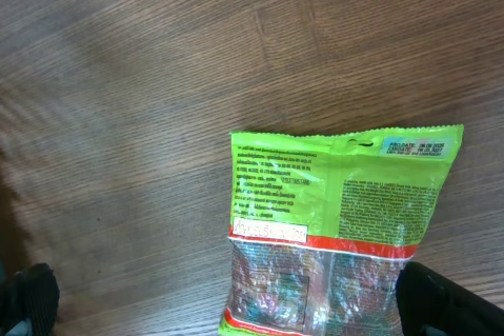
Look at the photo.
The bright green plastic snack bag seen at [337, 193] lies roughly 14 cm from the fingertips.
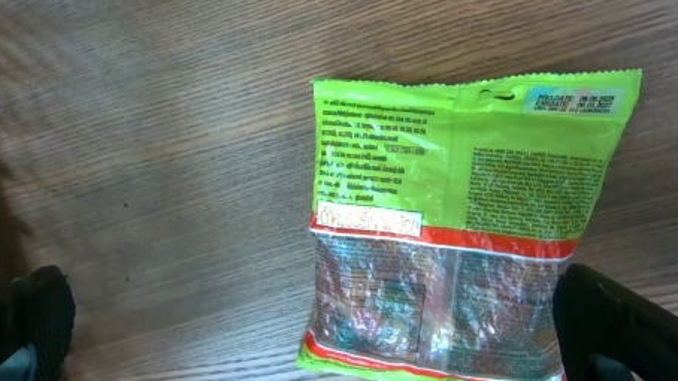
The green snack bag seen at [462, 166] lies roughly 14 cm from the fingertips.
